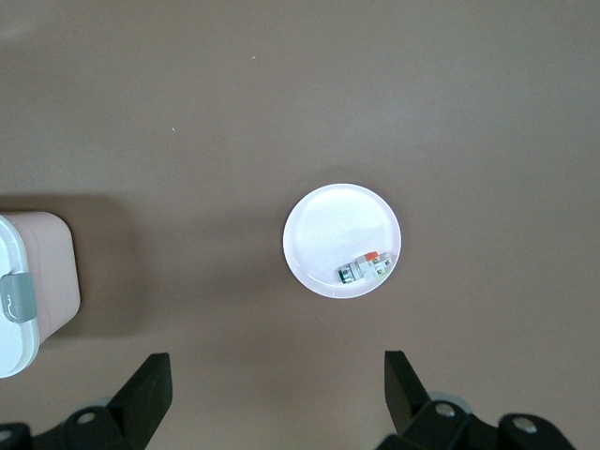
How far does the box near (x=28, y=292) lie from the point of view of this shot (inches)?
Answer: About 18.7 inches from the camera.
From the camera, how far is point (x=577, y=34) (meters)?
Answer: Maybe 0.515 meters.
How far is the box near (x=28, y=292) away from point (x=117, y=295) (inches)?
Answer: About 6.4 inches apart.
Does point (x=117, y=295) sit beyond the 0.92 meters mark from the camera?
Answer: No
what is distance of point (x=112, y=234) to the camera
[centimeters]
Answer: It's roughly 61.0 centimeters from the lens.
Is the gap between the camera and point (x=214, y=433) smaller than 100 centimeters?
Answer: Yes
